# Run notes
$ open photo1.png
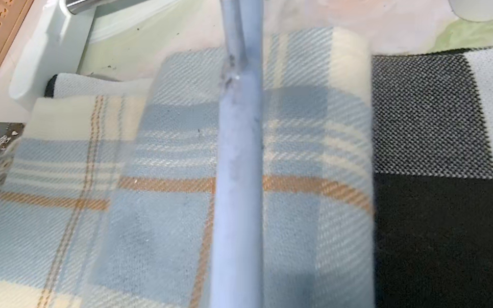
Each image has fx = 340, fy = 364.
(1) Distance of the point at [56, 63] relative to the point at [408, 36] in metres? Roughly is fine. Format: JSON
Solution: {"answer_m": 0.31}
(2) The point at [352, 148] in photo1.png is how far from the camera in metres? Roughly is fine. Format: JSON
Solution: {"answer_m": 0.19}
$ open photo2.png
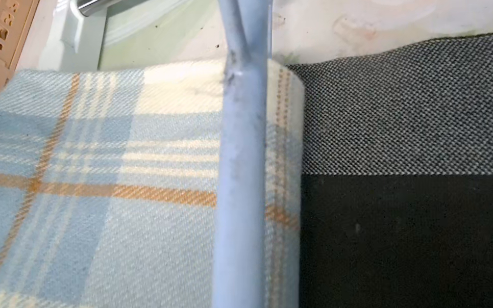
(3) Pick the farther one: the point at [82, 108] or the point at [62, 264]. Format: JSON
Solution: {"answer": "point at [82, 108]"}
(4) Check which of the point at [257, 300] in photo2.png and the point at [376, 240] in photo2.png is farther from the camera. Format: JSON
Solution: {"answer": "point at [376, 240] in photo2.png"}
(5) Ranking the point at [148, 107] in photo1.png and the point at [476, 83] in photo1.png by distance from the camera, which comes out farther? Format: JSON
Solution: {"answer": "point at [148, 107] in photo1.png"}
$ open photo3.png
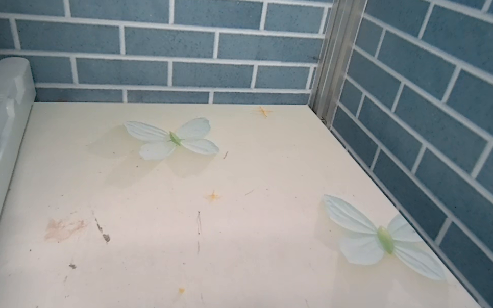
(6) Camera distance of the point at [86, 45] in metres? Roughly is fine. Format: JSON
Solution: {"answer_m": 0.43}
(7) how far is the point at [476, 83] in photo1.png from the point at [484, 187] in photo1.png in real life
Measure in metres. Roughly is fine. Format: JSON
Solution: {"answer_m": 0.06}
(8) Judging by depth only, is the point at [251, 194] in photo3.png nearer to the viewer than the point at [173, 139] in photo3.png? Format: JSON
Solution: {"answer": true}
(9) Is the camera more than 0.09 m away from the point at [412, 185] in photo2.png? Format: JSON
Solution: {"answer": true}
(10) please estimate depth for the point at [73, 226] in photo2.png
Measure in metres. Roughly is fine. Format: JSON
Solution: {"answer_m": 0.19}
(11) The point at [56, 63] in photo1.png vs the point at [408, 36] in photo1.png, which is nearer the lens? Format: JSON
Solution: {"answer": "point at [408, 36] in photo1.png"}
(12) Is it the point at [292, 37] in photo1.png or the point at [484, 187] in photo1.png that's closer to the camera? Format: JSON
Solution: {"answer": "point at [484, 187] in photo1.png"}
